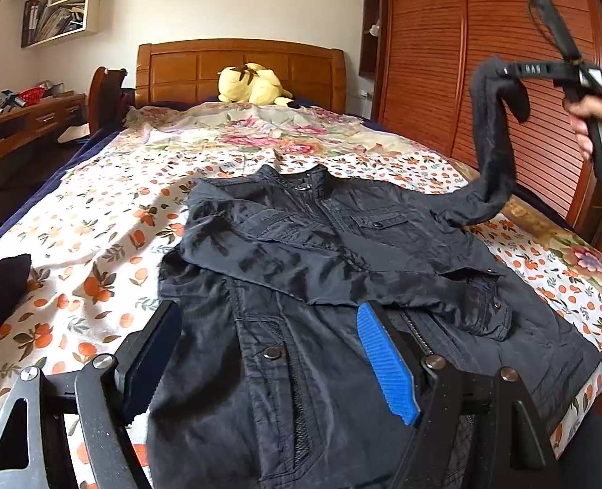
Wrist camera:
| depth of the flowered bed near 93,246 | 329 mm |
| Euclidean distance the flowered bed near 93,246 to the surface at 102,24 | 1911 mm |
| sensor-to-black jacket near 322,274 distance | 337 mm |
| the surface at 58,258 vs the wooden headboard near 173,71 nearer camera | the surface at 58,258 |
